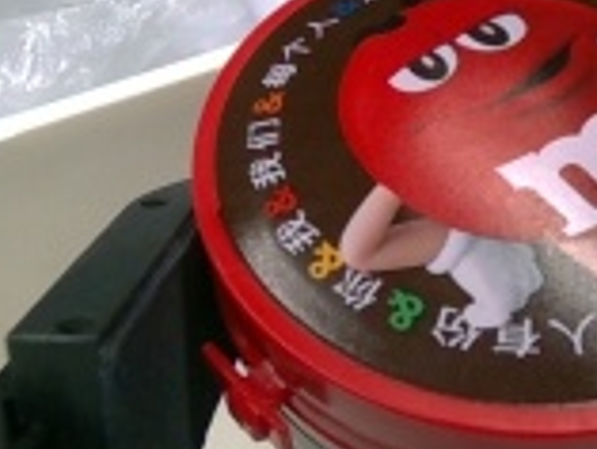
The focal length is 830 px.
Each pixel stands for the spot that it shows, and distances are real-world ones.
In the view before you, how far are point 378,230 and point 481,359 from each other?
1.3 centimetres

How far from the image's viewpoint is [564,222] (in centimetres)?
6.2

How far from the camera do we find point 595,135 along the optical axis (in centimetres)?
6.7

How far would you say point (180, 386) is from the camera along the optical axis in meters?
0.077

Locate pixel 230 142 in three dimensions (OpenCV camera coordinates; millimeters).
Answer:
(-6, -7, 73)

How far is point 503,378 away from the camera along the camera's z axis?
56 mm

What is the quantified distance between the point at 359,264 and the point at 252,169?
0.046 ft

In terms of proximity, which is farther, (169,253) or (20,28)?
(20,28)

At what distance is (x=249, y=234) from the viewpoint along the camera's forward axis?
0.067 metres

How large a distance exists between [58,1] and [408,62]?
15.8 centimetres

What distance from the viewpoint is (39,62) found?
0.205 meters

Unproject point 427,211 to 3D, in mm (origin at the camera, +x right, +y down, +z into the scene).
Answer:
(10, -1, 64)

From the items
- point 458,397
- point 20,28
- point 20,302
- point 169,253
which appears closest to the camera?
point 458,397

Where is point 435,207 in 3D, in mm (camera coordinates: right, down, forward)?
(11, -1, 64)

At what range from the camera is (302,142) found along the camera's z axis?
0.071 m

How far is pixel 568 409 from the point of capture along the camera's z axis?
0.178 ft

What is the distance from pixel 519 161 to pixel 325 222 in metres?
0.016

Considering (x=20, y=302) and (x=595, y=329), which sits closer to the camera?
(x=595, y=329)

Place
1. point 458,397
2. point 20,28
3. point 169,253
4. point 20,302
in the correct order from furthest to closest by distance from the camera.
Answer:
point 20,28 > point 20,302 > point 169,253 > point 458,397

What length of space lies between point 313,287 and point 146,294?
16 mm

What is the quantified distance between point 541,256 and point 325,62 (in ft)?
0.095

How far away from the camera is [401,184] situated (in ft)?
0.216

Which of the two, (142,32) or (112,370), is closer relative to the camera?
(112,370)
